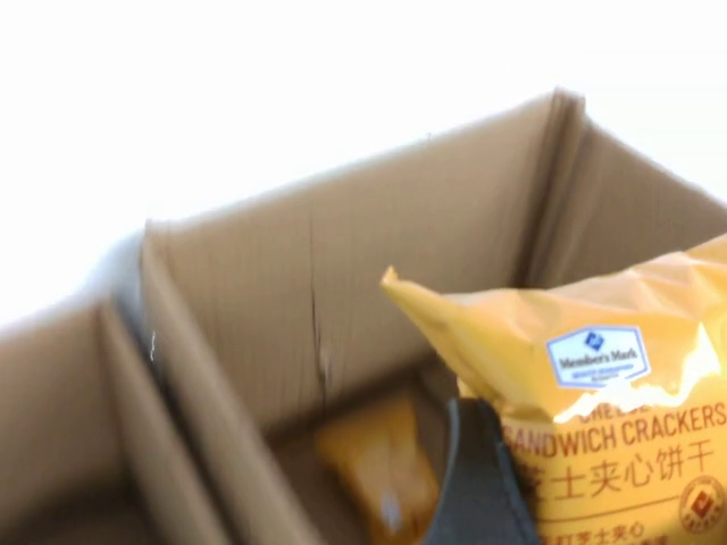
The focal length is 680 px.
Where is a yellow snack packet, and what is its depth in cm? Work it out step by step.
Pixel: (372, 447)
Edges: (350, 490), (428, 462)
Size in pixels = sqrt((428 - 350)^2 + (490 - 462)^2) = 83 px
Actual size ≈ 4.9 cm
Distance = focal length * actual size / size in pixels = 680 * 4.9 / 83 = 40.1 cm
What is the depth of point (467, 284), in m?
0.46
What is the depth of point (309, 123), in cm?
32.4
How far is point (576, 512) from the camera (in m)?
0.09
